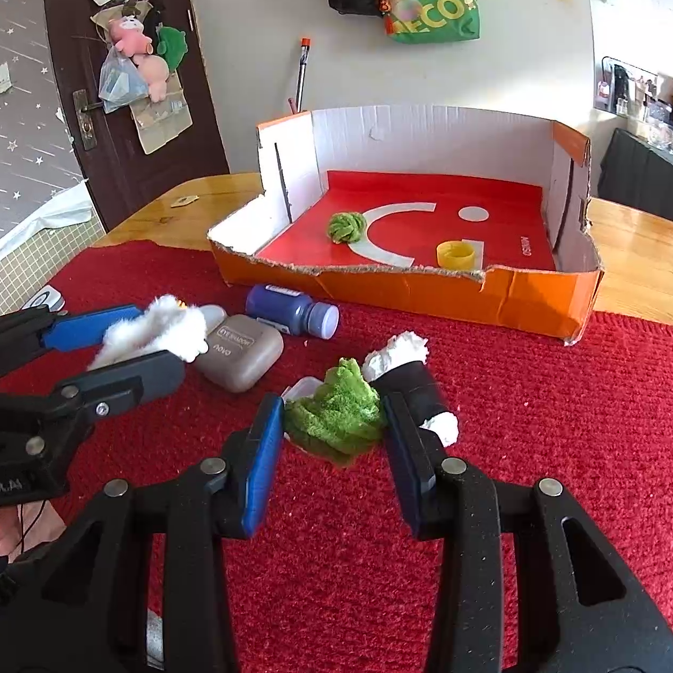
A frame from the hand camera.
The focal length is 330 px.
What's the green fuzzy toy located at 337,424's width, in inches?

Looks like 1.3 in.

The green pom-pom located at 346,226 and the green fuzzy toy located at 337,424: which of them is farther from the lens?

The green pom-pom is further away.

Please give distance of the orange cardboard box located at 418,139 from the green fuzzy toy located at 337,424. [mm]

About 326 mm apart.

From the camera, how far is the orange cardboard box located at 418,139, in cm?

That's 31.6 cm.

